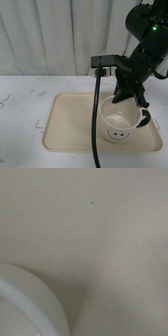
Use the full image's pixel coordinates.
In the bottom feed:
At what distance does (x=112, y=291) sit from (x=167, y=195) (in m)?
0.066

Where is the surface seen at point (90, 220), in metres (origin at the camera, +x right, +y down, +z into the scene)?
(0.003, -0.019, 0.179)

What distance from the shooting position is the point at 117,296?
0.597 ft

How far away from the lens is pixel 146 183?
0.186m

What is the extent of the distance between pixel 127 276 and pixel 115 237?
24 mm

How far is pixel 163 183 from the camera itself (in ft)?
0.619

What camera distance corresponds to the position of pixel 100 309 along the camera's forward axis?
7.07 inches

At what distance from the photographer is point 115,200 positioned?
0.182 meters

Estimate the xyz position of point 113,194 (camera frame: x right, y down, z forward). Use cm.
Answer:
(1.7, -3.3, 18.2)

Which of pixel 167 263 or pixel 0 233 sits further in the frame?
pixel 167 263

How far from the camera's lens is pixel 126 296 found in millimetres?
183

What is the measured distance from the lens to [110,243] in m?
0.181

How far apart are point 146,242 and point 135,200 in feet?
0.088

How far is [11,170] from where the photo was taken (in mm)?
169

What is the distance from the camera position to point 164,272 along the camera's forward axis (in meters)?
0.189

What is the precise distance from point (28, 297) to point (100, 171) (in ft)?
0.400

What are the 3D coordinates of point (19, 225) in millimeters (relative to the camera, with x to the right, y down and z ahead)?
(-38, -16, 169)

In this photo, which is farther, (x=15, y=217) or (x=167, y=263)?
(x=167, y=263)

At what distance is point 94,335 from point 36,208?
8.5 cm

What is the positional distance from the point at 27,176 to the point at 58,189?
0.064ft
